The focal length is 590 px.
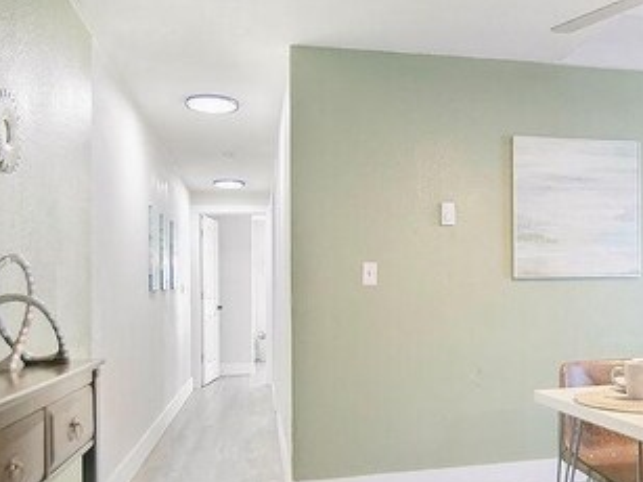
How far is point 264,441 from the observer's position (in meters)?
4.30

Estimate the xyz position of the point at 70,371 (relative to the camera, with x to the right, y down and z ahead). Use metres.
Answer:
(-0.57, 0.31, 1.46)

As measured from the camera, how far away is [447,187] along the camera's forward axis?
320 centimetres

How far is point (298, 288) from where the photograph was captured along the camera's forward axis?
3073mm

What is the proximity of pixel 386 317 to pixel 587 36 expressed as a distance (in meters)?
1.85

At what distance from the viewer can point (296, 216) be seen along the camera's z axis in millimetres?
3100

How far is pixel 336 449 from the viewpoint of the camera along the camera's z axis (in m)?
2.97

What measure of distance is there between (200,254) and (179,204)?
1.27 meters

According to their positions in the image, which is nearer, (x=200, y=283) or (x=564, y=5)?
(x=564, y=5)

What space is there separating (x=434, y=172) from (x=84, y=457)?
7.17 ft

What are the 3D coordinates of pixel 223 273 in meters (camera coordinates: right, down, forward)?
(-1.30, 0.49, 8.48)

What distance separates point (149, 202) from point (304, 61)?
1945 millimetres

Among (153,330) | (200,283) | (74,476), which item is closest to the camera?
(74,476)

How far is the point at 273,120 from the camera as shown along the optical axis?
4.56m

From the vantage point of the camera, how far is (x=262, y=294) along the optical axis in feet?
27.4

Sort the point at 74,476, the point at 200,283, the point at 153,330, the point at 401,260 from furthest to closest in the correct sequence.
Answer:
the point at 200,283 → the point at 153,330 → the point at 401,260 → the point at 74,476

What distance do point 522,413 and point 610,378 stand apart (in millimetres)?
1272

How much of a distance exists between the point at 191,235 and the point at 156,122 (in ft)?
8.70

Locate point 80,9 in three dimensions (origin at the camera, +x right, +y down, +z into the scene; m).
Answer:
(-1.02, -0.99, 2.91)

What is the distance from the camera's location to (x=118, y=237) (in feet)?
11.7

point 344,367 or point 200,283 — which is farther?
point 200,283

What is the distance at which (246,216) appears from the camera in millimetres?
8564

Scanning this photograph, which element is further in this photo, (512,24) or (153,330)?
(153,330)
